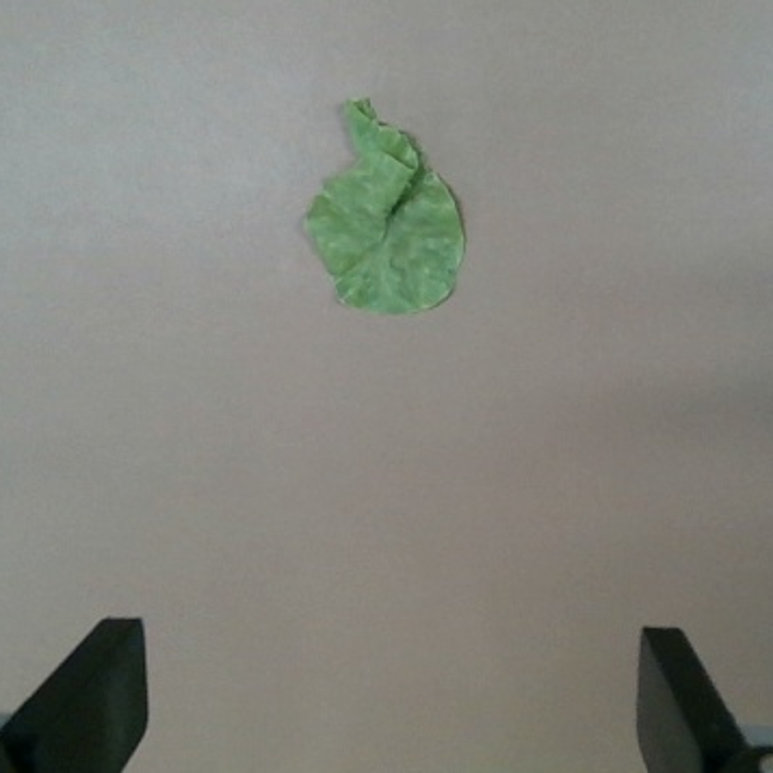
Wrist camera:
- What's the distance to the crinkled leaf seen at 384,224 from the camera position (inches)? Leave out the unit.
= 23.2
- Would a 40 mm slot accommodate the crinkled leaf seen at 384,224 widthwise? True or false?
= false
